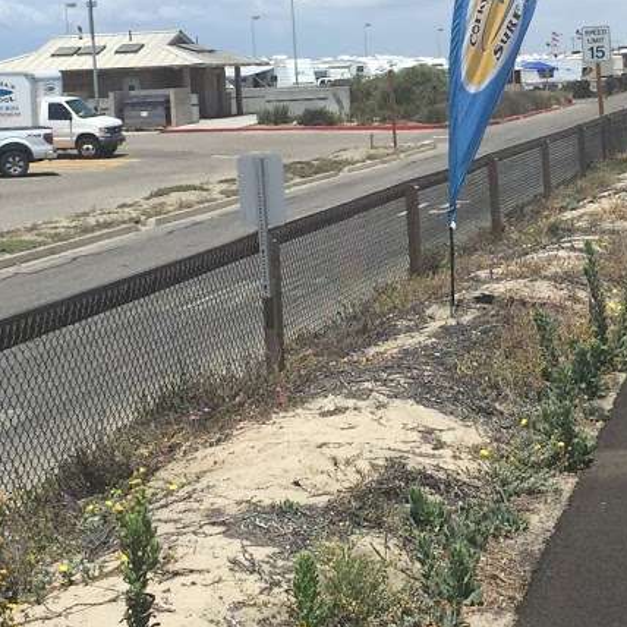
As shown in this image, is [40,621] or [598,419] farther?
[598,419]

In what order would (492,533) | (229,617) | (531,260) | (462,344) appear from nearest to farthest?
1. (229,617)
2. (492,533)
3. (462,344)
4. (531,260)

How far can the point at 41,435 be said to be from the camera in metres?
9.30

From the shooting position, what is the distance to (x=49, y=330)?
8.38 m

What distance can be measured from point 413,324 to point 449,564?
6304mm

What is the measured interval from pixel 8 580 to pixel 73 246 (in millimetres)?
20544

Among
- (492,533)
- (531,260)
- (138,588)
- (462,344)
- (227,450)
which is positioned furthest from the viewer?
(531,260)

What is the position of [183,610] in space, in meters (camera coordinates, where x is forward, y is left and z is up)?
(6.22, 0.49, -1.13)

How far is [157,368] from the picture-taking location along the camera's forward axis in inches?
414

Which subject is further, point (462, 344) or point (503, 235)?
point (503, 235)

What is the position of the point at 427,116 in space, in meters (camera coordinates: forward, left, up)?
(74.96, -5.47, 9.55)

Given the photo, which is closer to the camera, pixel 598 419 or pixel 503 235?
pixel 598 419

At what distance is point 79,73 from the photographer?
80421 mm

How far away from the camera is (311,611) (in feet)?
14.8

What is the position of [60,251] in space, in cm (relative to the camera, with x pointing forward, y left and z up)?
(2648, 418, 106)

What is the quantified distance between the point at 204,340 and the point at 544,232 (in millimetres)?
9234

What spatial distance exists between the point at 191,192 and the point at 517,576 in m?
29.2

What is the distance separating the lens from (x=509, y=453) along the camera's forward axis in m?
9.12

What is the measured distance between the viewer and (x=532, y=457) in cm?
892

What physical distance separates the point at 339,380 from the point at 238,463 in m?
2.34

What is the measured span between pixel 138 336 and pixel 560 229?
10.4 m

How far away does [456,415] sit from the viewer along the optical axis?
32.3 feet

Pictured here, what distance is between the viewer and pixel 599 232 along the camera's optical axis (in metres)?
19.3
